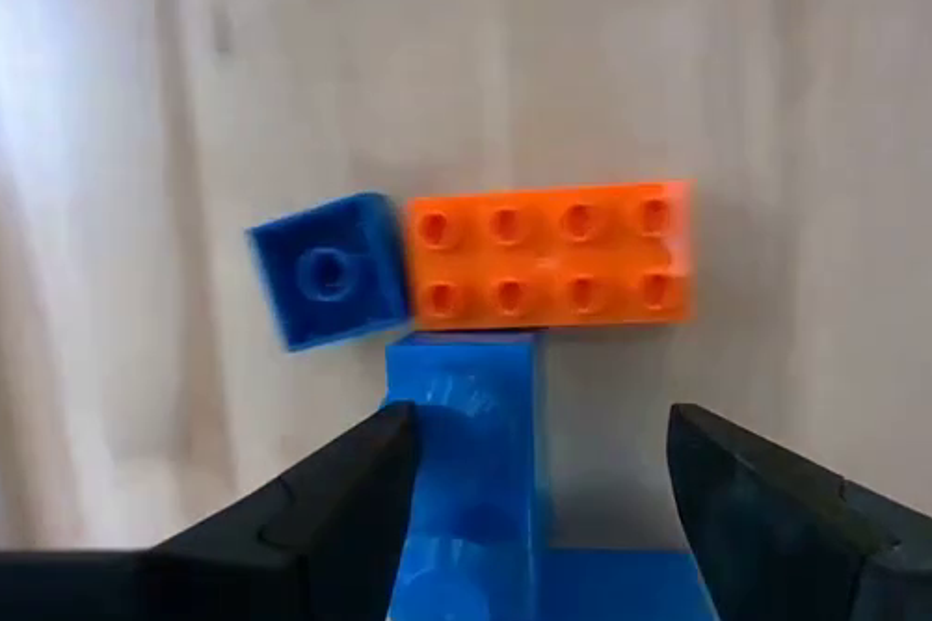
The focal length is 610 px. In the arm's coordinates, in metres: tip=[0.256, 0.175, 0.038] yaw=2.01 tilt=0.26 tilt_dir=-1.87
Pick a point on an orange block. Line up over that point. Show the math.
Orange block: at (549, 253)
Where the gripper would land: (556, 409)
Offset right in the image: about -0.003 m
Offset up in the image: about 0.032 m
Image right, in the arm's axes = (cos(yaw), sin(yaw)) = (cos(2.01), sin(2.01)) = (-0.425, 0.905)
Image up, in the arm's axes = (-sin(yaw), cos(yaw)) = (-0.905, -0.425)
Move = offset right * image right + offset up * image up = -0.003 * (-0.425, 0.905) + 0.032 * (-0.905, -0.425) = (-0.028, -0.016) m
Goal = tip + move = (0.256, 0.175) + (-0.028, -0.016) = (0.228, 0.159) m
Length of the move = sqrt((-0.028)^2 + (-0.016)^2) = 0.032 m
Lined up before the move (within 0.02 m)? 0.032 >= 0.02, so no
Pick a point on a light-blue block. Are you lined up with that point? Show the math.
Light-blue block: at (466, 482)
Where the gripper would land: (556, 409)
Offset right in the image: about -0.015 m
Offset up in the image: about -0.008 m
Image right, in the arm's axes = (cos(yaw), sin(yaw)) = (cos(2.01), sin(2.01)) = (-0.425, 0.905)
Image up, in the arm's axes = (-sin(yaw), cos(yaw)) = (-0.905, -0.425)
Move = offset right * image right + offset up * image up = -0.015 * (-0.425, 0.905) + (-0.008) * (-0.905, -0.425) = (0.014, -0.010) m
Goal = tip + move = (0.256, 0.175) + (0.014, -0.010) = (0.270, 0.165) m
Length of the move = sqrt(0.014^2 + (-0.010)^2) = 0.017 m
Lined up (within 0.02 m)? 0.017 < 0.02, so yes
